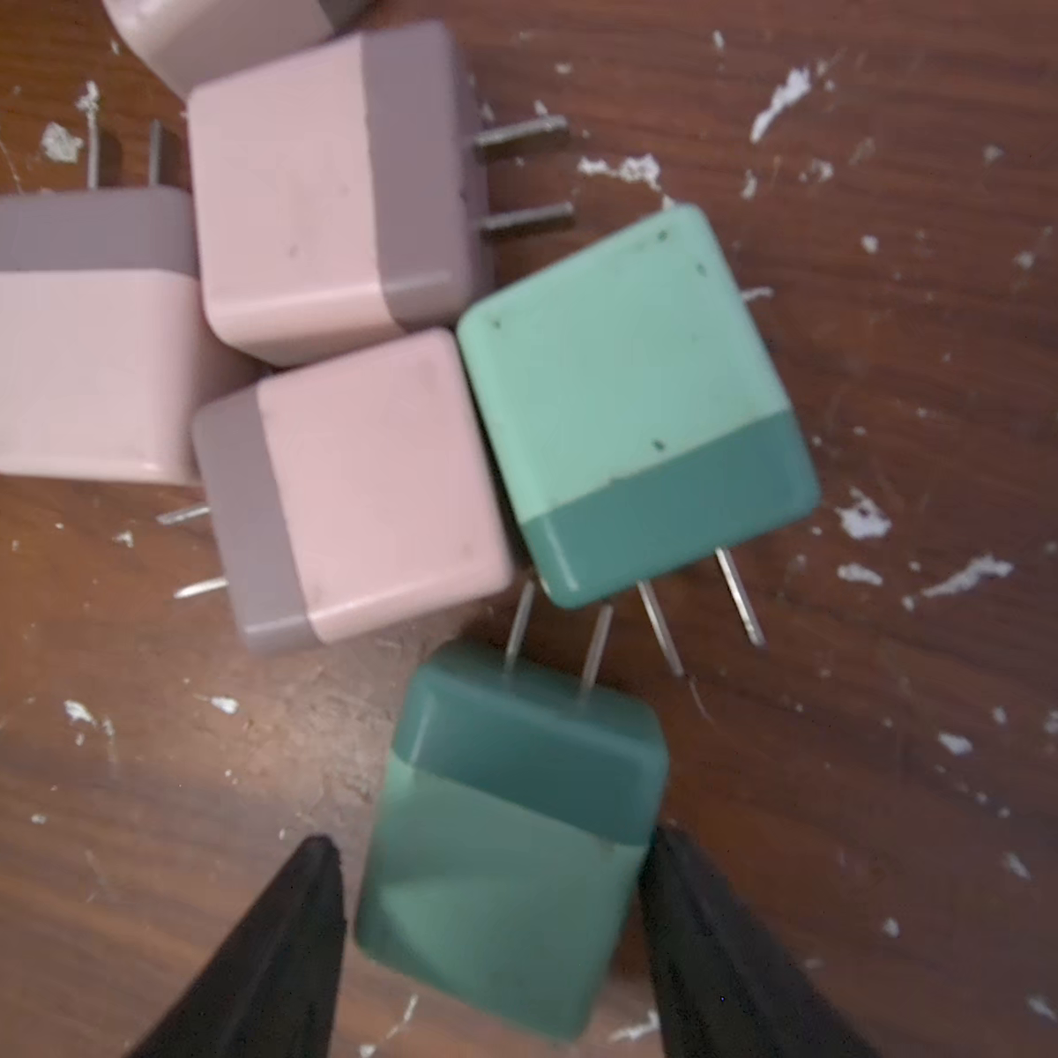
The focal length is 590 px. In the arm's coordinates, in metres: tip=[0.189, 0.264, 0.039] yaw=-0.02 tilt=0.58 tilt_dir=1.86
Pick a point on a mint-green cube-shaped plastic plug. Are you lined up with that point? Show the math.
Mint-green cube-shaped plastic plug: pixel (630, 394)
Going straight down, the gripper lands at: (475, 870)
Offset right in the image: about 0.025 m
Offset up in the image: about 0.070 m
Image right, in the arm's axes = (cos(yaw), sin(yaw)) = (cos(-0.02), sin(-0.02)) = (1.000, -0.020)
Image up, in the arm's axes = (-sin(yaw), cos(yaw)) = (0.020, 1.000)
Move = offset right * image right + offset up * image up = 0.025 * (1.000, -0.020) + 0.070 * (0.020, 1.000) = (0.026, 0.070) m
Goal = tip + move = (0.189, 0.264) + (0.026, 0.070) = (0.215, 0.334) m
Distance to move = sqrt(0.026^2 + 0.070^2) = 0.075 m
Lined up (within 0.02 m)? 0.075 >= 0.02, so no
